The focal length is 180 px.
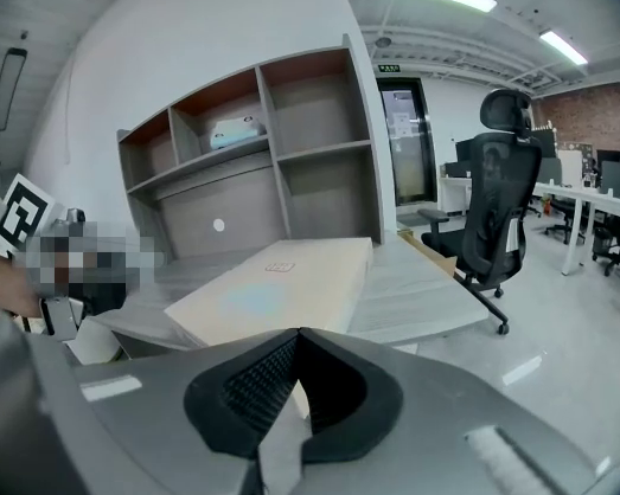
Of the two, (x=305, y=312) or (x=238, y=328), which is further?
(x=305, y=312)

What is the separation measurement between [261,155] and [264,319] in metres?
0.523

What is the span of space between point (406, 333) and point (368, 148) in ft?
1.425

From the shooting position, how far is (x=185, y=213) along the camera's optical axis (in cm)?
62.5

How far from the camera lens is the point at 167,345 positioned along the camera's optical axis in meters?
0.232

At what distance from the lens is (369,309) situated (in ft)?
0.815

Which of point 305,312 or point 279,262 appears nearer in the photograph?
point 305,312

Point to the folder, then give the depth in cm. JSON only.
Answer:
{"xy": [279, 287], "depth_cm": 24.6}

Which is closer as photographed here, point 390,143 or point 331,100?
point 331,100

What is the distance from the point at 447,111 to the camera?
7.307 ft

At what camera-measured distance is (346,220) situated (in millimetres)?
589

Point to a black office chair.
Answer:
(499, 198)

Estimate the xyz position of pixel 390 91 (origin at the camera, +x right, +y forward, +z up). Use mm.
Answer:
(1397, 2311, 2639)

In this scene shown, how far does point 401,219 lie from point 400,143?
4.282 feet

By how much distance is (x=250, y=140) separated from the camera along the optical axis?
1.341 ft

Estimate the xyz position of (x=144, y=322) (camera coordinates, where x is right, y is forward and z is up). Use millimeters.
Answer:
(-359, 286, -167)

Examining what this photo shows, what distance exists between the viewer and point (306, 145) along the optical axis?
1.699ft

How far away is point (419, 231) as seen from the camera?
8.423 ft

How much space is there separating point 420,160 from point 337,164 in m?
3.066
